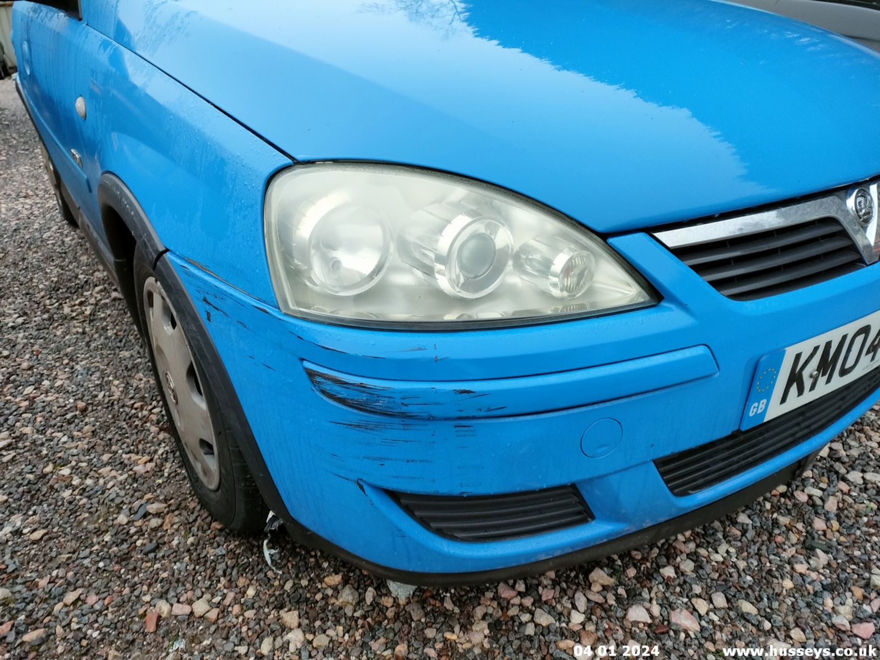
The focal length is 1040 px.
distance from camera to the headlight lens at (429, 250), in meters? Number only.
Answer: 1.25
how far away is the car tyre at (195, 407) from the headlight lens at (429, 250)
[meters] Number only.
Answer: 0.55
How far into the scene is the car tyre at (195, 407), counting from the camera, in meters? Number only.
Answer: 1.59
